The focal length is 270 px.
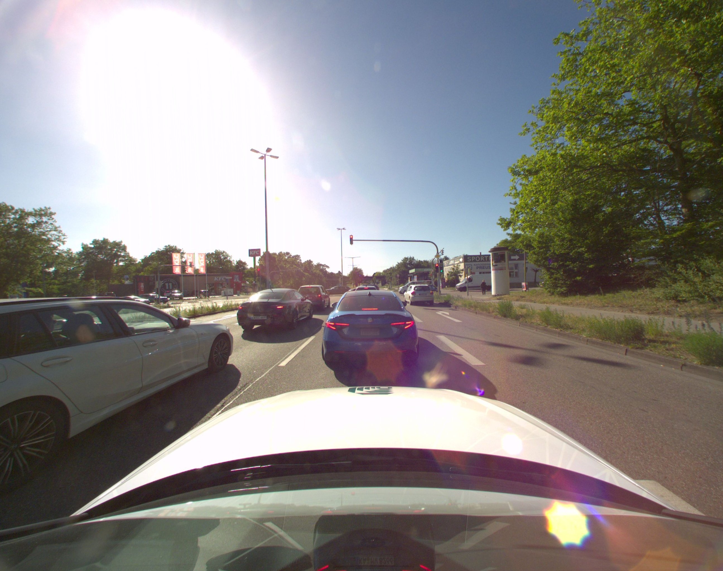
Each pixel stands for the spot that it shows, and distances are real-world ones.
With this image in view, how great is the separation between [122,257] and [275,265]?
4588 cm

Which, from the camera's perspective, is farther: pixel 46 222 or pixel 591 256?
pixel 46 222

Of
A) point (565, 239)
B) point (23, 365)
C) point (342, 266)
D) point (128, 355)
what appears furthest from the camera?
point (342, 266)

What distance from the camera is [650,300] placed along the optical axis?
34.3ft

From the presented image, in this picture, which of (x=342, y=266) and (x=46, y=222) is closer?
(x=46, y=222)

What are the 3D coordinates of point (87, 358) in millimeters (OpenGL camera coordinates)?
(-2725, -718, -2640)

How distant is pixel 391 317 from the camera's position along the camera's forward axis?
4.70m

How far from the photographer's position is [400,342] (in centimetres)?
461

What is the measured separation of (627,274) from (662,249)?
2793mm

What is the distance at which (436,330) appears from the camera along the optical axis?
8.89 metres

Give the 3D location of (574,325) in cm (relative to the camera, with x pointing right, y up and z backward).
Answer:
(616, -121, -800)

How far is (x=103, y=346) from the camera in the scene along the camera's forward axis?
2.81 m

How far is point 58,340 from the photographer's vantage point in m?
2.51

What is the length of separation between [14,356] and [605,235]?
59.3ft

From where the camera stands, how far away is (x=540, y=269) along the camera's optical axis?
17.1 meters

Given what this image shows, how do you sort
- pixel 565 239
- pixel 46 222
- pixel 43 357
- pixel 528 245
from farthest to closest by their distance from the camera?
pixel 46 222
pixel 528 245
pixel 565 239
pixel 43 357

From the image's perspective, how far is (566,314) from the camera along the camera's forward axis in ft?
31.9

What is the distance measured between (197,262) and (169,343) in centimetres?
5907

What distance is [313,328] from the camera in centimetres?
954

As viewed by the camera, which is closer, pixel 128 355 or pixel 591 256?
pixel 128 355

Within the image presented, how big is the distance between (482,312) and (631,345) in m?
7.34

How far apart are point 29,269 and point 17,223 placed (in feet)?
11.8

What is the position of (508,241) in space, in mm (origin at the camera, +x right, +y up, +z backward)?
(41306, 12033, -78666)
